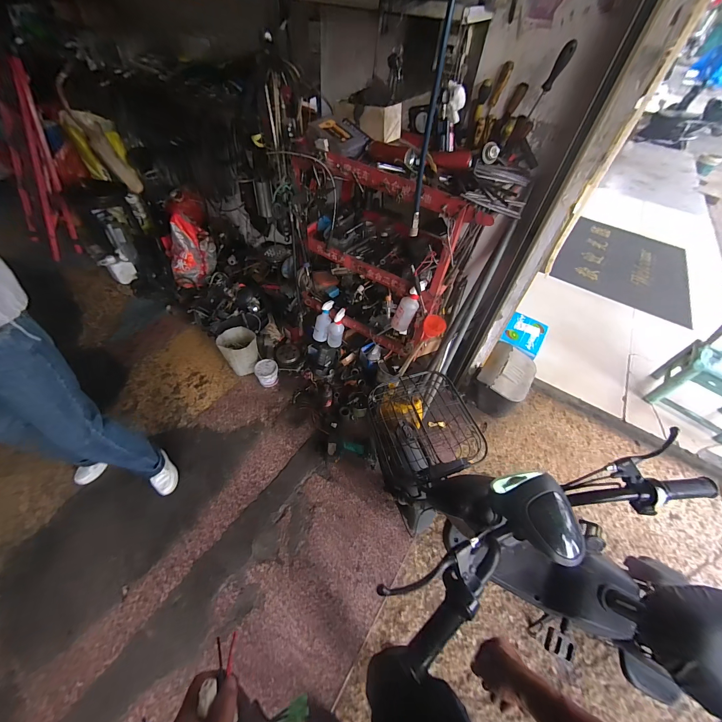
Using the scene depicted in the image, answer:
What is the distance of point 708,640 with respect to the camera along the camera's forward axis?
0.62 meters

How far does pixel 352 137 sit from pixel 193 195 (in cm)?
145.9

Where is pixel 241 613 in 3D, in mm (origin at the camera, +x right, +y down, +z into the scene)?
(-408, 863, 1057)

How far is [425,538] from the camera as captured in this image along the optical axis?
1240 millimetres

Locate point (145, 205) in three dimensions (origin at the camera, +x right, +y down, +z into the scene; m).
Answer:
(-1.484, -1.067, 2.158)

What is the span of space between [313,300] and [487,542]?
4.048ft

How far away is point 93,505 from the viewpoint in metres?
1.21

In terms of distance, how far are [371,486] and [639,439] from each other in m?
1.36

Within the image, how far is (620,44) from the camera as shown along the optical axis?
729mm

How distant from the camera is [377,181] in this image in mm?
974

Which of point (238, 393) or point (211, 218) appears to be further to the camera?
point (211, 218)

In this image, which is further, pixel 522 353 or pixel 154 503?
pixel 522 353

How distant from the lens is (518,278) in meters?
1.21

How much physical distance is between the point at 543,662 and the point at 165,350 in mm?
2155

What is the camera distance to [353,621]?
42.12 inches

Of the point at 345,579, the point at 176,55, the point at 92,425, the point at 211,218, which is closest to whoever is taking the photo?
the point at 92,425

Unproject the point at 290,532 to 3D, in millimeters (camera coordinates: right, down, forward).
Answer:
(-280, 679, 1224)

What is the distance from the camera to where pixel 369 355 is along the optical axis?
5.207ft

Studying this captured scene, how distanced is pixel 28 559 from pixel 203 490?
0.58 meters

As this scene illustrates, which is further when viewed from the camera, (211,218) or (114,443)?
(211,218)

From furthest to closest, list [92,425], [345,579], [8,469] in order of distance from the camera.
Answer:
[8,469] → [345,579] → [92,425]

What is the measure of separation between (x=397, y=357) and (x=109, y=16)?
202.3 cm

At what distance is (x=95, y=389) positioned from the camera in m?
1.62
